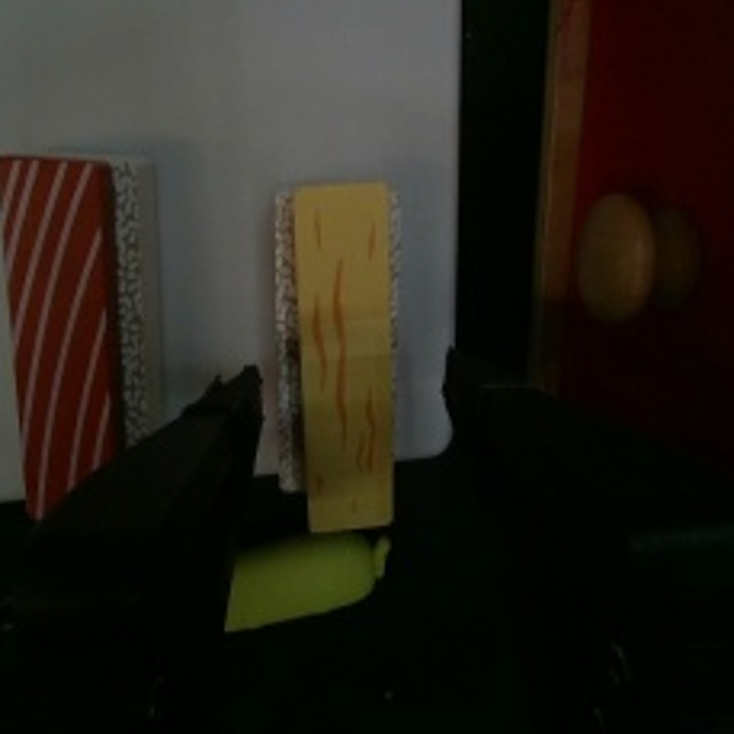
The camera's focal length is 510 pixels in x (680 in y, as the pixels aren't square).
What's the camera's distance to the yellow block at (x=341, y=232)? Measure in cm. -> 13.9 centimetres
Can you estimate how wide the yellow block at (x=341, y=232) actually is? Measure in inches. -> 1.0 inches
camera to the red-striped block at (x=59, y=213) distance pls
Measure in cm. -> 12.9 centimetres
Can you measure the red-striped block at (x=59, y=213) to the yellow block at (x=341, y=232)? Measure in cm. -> 7.4 centimetres
